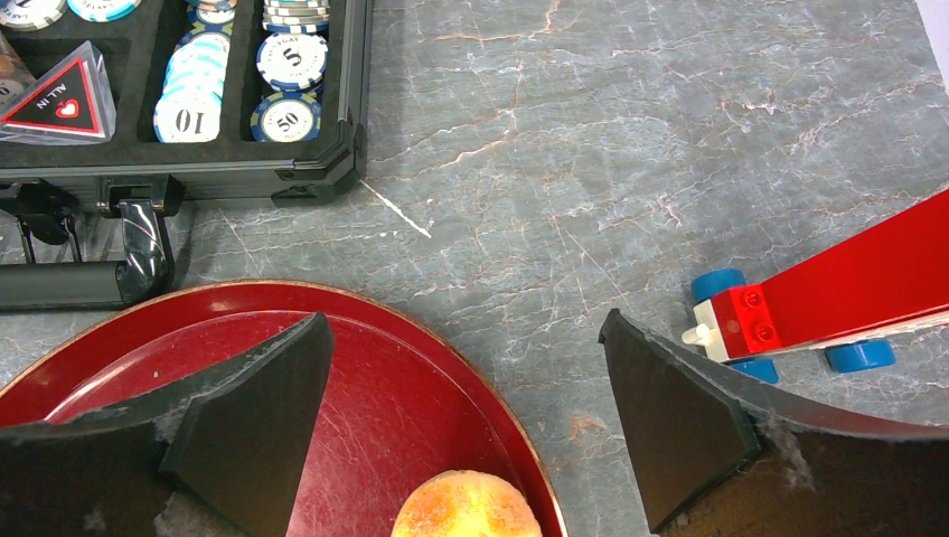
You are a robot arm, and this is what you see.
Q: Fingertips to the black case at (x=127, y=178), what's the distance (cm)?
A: About 20.2 cm
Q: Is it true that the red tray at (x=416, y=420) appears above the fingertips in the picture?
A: No
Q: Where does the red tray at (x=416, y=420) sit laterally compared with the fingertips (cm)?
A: Left by 2.7 cm
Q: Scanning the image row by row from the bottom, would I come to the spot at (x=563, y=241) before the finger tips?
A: No
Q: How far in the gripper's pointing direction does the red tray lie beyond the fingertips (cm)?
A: About 1.5 cm
